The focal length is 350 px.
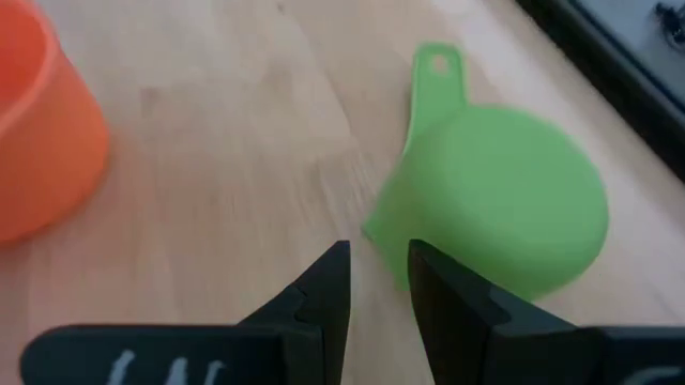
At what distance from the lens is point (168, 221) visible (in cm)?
13.8

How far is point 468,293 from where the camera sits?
0.070 meters

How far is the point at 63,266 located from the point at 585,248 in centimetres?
17.8

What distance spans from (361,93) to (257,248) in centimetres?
9.8

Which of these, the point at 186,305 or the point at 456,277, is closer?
the point at 456,277

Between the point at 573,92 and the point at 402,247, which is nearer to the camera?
the point at 402,247

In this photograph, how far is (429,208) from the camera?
4.40 inches

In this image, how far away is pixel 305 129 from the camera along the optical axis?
0.552ft

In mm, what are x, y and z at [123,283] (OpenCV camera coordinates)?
(-79, 32, 125)

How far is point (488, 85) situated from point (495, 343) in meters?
0.177

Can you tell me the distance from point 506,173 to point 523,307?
0.198ft

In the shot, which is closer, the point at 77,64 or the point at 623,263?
the point at 623,263

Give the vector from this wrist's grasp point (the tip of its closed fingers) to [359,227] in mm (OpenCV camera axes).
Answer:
(-4, -5, 37)

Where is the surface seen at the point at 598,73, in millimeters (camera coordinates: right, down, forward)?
(154, -73, 208)

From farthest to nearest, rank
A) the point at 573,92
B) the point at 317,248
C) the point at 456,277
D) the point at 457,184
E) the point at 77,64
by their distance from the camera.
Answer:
the point at 573,92 → the point at 77,64 → the point at 317,248 → the point at 457,184 → the point at 456,277

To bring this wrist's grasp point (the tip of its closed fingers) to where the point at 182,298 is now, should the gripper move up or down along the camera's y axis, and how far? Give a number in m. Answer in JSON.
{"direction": "down", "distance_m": 0.019}

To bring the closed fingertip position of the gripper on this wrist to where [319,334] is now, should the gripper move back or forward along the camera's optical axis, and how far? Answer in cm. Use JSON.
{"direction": "back", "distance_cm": 5.4}

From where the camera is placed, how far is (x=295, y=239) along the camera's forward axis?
14.1 cm

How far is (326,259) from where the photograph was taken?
0.089 m

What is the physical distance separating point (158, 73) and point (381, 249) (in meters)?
0.141

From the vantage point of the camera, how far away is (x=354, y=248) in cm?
14.2

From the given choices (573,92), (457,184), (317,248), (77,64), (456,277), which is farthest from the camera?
(573,92)

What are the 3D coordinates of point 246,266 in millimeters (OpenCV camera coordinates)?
(-37, 28, 133)

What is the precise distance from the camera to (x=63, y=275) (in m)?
0.124

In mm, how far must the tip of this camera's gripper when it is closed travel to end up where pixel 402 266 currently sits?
25

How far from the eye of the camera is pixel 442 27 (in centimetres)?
22.0

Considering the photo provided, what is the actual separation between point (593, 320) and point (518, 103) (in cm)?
11.6
